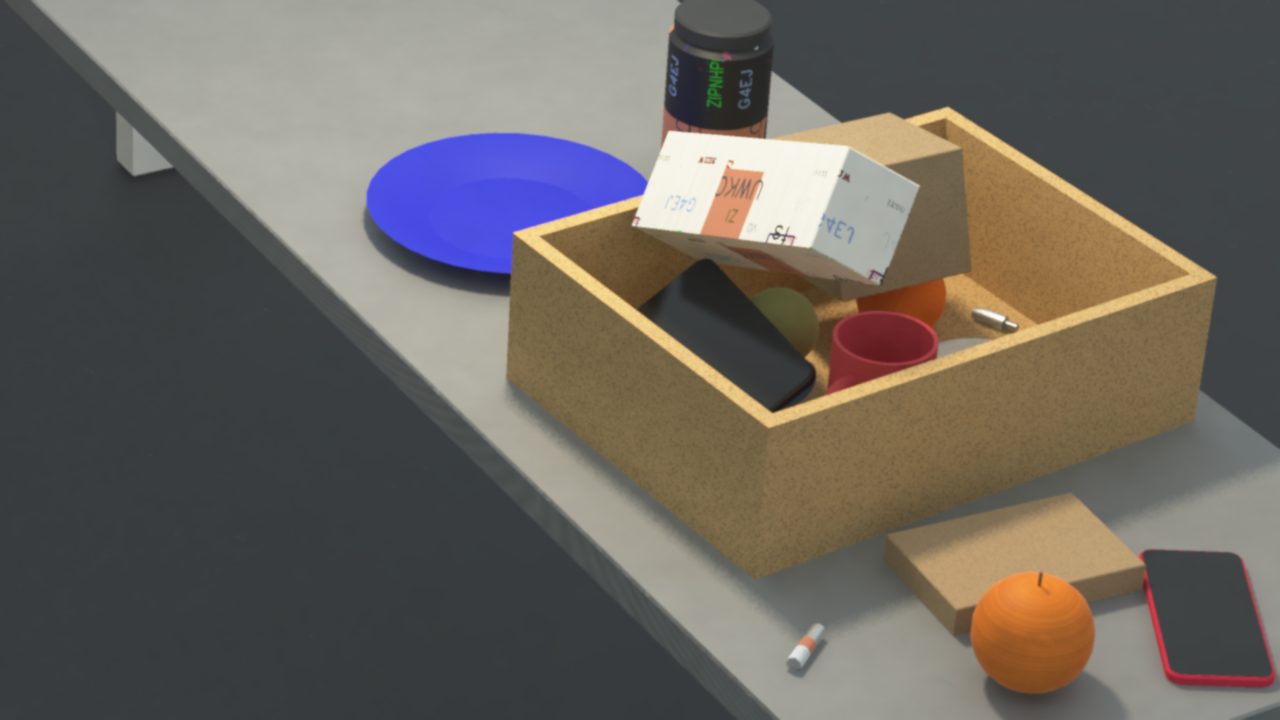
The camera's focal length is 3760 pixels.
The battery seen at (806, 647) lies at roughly 2.43 m from the camera.
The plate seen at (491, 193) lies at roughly 2.95 m from the camera.
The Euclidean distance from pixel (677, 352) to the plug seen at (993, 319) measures 0.37 m.
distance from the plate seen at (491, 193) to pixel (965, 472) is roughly 0.53 m
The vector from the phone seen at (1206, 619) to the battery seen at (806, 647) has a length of 0.27 m.
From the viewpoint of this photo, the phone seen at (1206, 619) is 2.49 m away.
